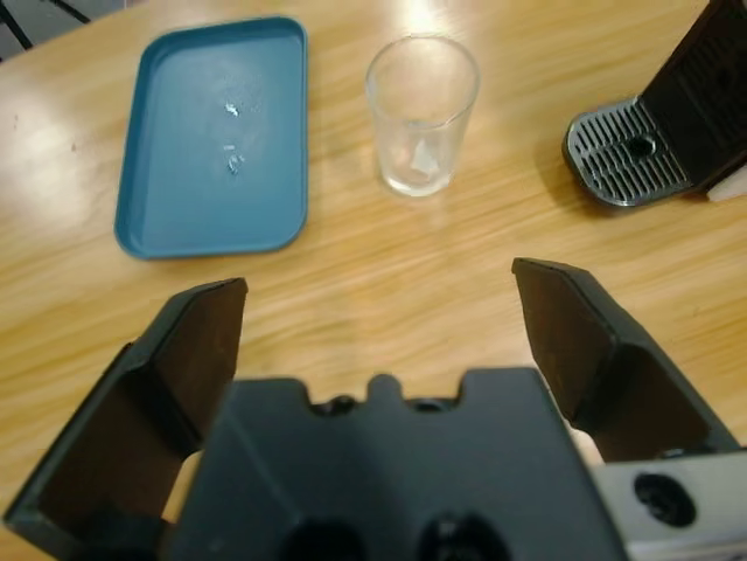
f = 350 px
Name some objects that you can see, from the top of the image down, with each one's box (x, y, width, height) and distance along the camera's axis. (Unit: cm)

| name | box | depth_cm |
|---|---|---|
| blue plastic tray | [114, 18, 193, 240] | 31.3 |
| clear drinking glass | [365, 36, 115, 160] | 27.5 |

